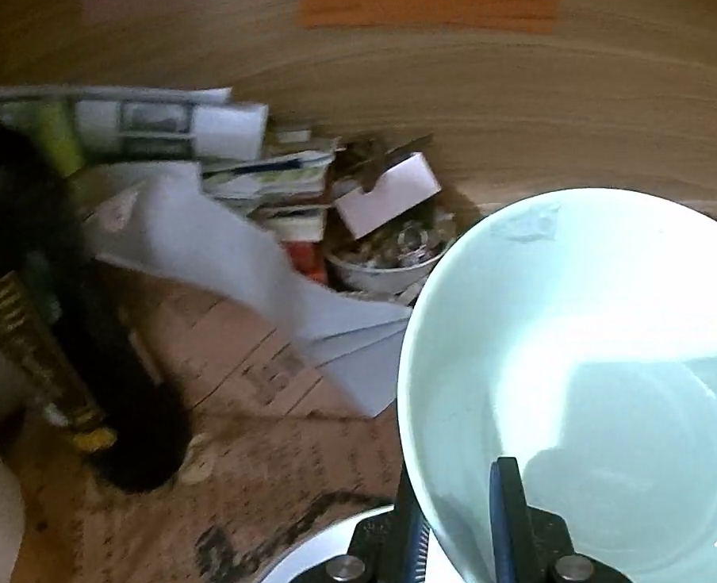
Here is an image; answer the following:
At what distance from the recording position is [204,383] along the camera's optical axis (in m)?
0.280

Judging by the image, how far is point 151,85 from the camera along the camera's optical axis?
13.74 inches

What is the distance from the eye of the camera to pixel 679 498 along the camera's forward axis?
12.0cm

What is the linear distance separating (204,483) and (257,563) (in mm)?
61

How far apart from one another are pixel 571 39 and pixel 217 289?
343 millimetres

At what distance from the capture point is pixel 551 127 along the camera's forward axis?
0.402m

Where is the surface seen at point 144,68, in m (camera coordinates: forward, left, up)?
(0.340, 0.180, 0.181)

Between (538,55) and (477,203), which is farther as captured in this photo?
(477,203)

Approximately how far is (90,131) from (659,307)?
29.3 cm

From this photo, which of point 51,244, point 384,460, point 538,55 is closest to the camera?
point 51,244

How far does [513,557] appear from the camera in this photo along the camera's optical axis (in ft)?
0.244

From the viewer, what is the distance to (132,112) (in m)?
0.237

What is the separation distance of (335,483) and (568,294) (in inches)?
6.58

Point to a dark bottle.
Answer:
[28, 281]

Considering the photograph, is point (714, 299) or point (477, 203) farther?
point (477, 203)

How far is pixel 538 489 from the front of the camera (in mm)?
132

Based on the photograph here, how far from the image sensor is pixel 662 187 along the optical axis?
44.3 cm

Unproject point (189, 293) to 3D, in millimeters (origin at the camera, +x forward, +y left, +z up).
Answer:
(271, 99, 1)
